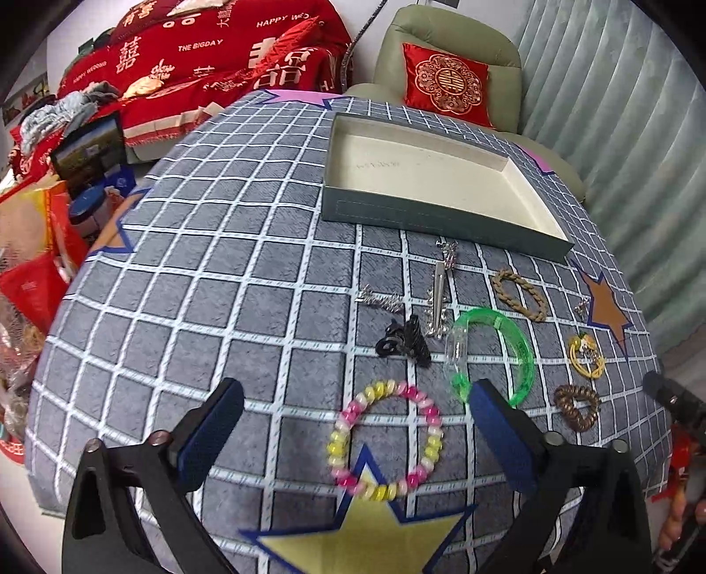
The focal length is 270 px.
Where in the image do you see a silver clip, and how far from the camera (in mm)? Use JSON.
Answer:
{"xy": [439, 292], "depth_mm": 194}

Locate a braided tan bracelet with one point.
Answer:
(520, 289)

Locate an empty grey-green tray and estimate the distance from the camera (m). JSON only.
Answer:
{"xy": [441, 221], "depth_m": 0.225}

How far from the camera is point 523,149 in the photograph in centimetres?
53.4

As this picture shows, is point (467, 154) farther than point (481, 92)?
No

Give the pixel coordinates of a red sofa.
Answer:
(212, 58)

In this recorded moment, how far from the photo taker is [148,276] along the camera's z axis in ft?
0.552

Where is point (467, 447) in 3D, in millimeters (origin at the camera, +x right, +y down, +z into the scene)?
(70, 91, 142)

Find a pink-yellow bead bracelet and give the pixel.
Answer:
[385,444]

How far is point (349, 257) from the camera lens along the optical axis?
209 millimetres

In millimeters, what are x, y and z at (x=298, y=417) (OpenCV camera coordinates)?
(-32, 64, 139)

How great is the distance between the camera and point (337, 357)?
0.163 m

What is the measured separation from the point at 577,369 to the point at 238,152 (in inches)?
17.37

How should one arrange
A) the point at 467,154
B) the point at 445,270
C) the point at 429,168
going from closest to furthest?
the point at 445,270 < the point at 429,168 < the point at 467,154

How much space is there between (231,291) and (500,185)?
15.21 inches

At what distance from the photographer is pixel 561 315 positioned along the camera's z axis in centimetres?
22.0

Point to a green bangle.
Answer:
(497, 356)

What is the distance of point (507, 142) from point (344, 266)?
2.065ft

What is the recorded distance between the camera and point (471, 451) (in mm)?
141

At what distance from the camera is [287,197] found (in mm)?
237

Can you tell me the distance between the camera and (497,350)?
0.605 ft

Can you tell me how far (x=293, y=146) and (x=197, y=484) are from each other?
35.3 cm

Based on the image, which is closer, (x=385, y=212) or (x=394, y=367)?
(x=394, y=367)
